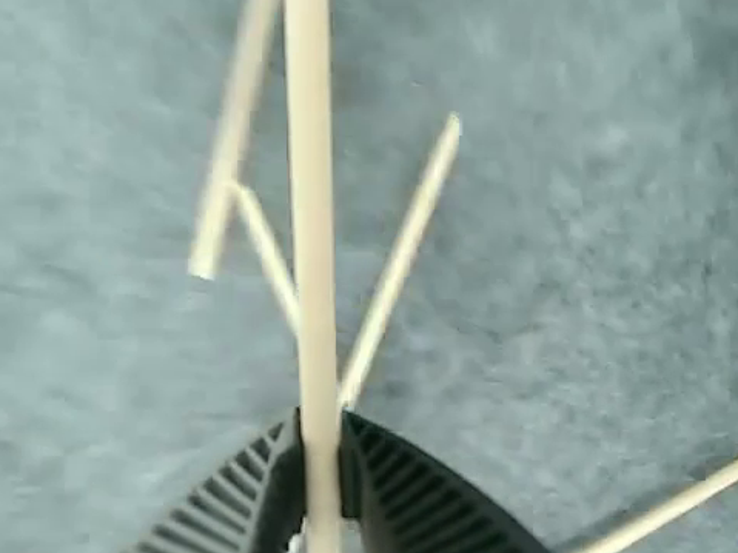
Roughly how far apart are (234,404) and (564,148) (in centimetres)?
14.4

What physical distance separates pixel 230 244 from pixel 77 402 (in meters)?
0.08

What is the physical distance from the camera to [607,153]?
23.7 cm

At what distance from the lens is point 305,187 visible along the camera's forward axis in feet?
0.37

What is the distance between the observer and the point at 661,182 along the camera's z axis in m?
0.24

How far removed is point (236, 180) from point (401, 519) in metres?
0.17

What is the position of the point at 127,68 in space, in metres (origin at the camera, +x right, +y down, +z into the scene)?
(-0.083, -0.071, 0.244)

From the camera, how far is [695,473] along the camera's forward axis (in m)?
0.24

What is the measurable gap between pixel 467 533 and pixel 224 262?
168mm

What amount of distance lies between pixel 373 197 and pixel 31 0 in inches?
5.28

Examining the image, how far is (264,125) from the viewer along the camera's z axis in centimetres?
24.3

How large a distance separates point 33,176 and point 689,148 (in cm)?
22.5

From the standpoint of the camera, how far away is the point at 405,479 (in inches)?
4.27

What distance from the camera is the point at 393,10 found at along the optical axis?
0.24 m

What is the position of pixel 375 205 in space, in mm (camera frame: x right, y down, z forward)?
(2, -24, 242)

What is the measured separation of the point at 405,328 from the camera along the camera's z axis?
0.24 m

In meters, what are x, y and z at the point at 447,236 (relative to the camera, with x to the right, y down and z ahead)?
(0.027, -0.014, 0.241)

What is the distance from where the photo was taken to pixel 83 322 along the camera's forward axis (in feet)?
0.81
